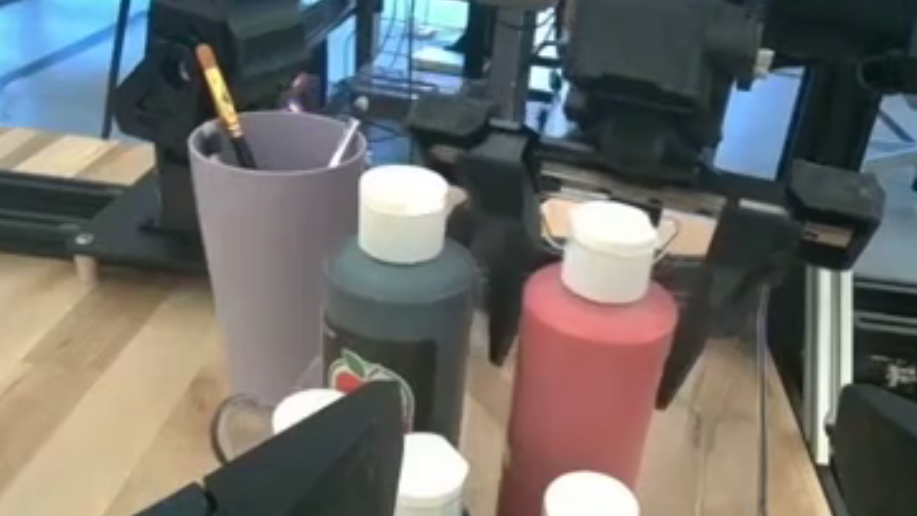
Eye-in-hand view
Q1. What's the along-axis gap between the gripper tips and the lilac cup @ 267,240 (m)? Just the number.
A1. 0.237

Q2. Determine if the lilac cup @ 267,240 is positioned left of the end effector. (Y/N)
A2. Y

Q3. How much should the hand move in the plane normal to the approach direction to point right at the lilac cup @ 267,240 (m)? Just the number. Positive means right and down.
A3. -0.130, 0.052

